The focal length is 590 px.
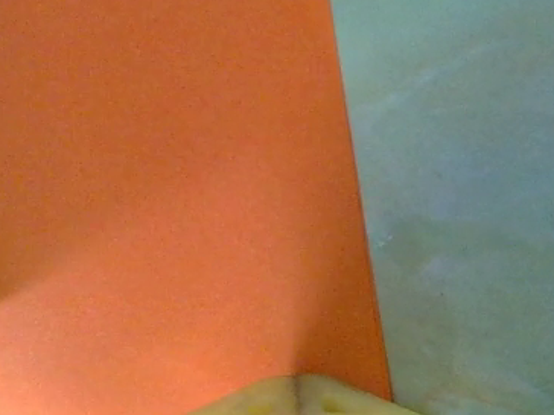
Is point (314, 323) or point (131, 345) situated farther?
point (131, 345)

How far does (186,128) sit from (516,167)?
4.3cm

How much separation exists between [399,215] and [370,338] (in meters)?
0.020

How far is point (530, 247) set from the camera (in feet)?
0.196

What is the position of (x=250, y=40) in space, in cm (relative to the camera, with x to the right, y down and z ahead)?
(-0.3, -2.0, 7.0)

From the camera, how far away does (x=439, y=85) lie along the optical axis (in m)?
0.060

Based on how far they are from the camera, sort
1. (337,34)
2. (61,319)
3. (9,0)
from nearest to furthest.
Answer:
(337,34)
(9,0)
(61,319)

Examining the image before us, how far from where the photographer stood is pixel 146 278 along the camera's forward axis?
0.096 meters

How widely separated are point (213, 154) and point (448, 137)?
0.106ft

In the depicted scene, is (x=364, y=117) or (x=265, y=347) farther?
(x=265, y=347)

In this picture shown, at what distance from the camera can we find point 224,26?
7.1cm

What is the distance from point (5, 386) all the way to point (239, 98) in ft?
0.299

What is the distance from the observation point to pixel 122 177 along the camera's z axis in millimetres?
89

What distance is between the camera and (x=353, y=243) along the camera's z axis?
0.246 ft

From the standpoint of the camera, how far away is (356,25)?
0.063 m

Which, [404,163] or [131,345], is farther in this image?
[131,345]

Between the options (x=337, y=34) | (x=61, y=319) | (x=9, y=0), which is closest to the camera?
(x=337, y=34)

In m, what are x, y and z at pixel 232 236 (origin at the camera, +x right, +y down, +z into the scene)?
(-0.006, 0.004, 0.084)

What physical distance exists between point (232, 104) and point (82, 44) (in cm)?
2.5

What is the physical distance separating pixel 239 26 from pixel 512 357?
0.050 metres

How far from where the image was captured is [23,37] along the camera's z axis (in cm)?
8.7

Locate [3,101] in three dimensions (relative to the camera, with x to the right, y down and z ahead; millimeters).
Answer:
(-43, -17, 94)

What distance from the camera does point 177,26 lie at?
0.075m
